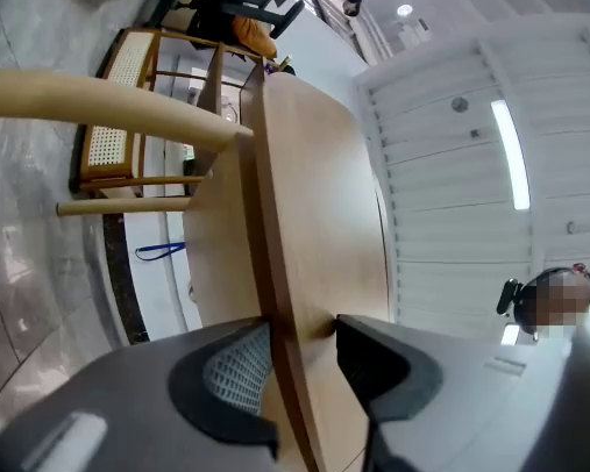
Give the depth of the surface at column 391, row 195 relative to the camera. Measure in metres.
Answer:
2.47
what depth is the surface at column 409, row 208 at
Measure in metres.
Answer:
2.29
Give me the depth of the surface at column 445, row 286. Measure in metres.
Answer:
1.99
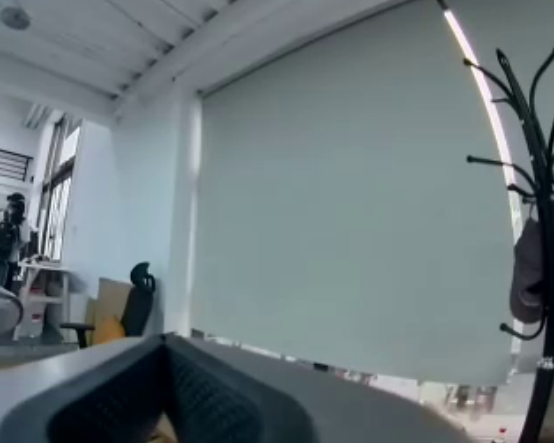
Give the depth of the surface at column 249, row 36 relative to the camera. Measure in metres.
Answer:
1.66
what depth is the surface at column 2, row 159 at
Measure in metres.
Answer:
4.49
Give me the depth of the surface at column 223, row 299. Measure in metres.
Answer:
1.70
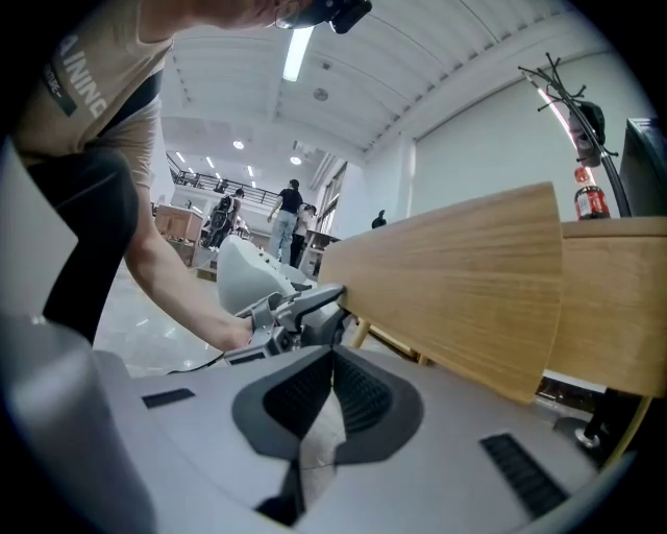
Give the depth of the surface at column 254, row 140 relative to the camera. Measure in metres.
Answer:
4.94
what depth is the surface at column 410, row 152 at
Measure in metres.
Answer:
1.89
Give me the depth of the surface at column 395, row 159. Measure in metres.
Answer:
2.00
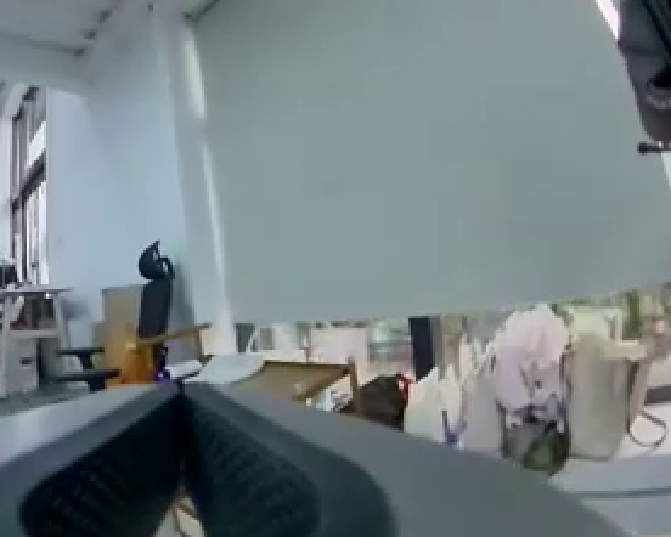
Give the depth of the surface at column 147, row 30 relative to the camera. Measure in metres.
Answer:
1.82
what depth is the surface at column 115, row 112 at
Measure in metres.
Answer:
2.07
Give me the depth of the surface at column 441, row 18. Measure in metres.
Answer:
1.21
